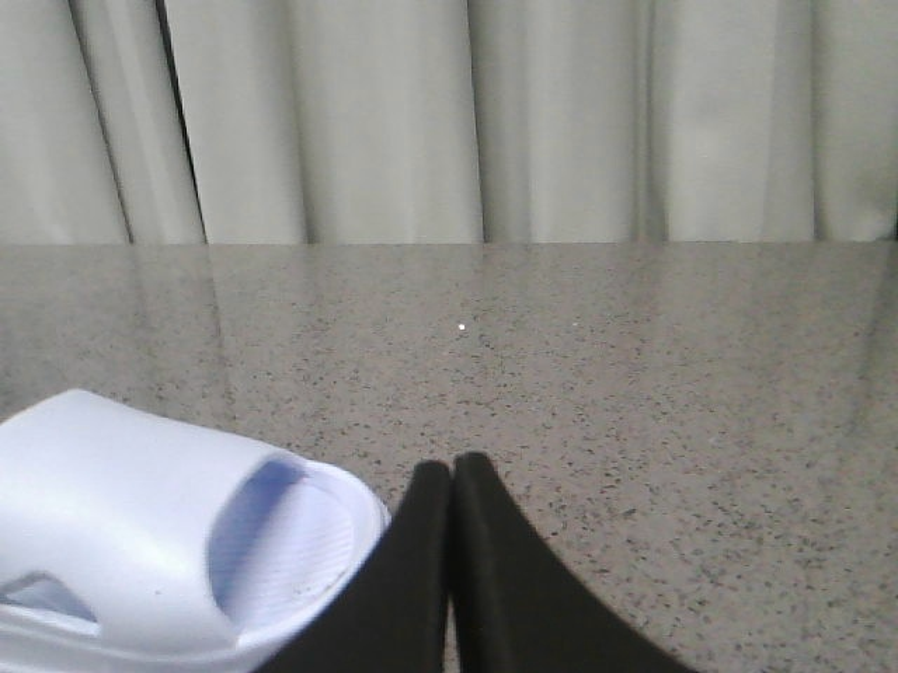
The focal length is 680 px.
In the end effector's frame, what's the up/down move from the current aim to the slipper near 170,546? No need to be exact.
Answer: Down by 5 centimeters
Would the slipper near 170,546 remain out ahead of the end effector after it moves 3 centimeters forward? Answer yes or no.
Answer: Yes
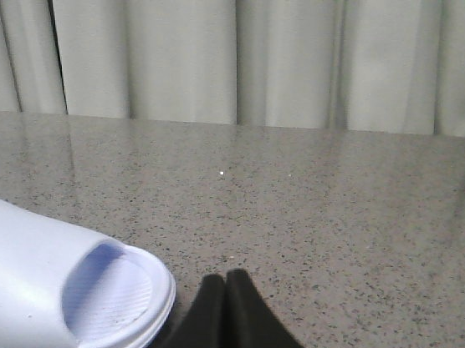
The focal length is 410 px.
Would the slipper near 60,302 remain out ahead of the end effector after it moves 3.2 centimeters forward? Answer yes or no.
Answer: Yes
